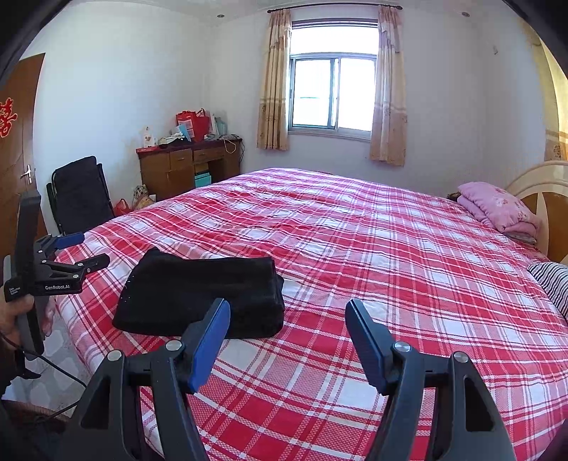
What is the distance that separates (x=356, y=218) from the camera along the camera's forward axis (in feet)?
2.37

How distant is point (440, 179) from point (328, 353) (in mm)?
2276

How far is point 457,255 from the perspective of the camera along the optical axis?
518 millimetres

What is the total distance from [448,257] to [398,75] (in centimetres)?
201.8

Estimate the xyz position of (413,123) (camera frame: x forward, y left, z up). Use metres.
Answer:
(1.671, -1.271, 1.207)

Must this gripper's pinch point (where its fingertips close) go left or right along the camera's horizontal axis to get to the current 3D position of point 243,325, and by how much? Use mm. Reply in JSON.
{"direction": "left", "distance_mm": 61}

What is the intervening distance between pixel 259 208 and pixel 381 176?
178.9 cm

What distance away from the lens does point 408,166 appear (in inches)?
73.70

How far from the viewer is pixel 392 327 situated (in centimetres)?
30.8

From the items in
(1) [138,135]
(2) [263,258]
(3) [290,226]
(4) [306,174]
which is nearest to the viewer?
(2) [263,258]

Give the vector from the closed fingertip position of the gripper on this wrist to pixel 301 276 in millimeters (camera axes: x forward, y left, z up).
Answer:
(303, -28, -28)

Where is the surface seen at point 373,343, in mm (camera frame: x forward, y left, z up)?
(78, -36, -41)

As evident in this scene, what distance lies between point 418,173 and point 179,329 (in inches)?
91.99

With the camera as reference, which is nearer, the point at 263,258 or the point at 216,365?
the point at 216,365

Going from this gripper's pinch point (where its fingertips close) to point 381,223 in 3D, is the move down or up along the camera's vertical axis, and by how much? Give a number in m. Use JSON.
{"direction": "up", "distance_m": 0.106}

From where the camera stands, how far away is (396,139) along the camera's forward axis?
1747mm

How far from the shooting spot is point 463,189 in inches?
42.12

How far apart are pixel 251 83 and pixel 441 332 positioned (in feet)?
9.69

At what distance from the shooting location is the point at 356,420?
0.18 meters

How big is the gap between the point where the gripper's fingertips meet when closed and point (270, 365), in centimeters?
17.8

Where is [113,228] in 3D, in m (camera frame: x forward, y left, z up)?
(0.528, 0.545, 0.049)

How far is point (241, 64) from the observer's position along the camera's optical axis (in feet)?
6.82

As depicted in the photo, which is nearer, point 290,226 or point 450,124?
point 290,226

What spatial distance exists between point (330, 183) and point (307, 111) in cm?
156.0

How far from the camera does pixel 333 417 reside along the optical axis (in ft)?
0.61

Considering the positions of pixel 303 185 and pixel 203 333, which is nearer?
pixel 203 333

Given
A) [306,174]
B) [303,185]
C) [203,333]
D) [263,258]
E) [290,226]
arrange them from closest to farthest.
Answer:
[203,333]
[263,258]
[290,226]
[303,185]
[306,174]
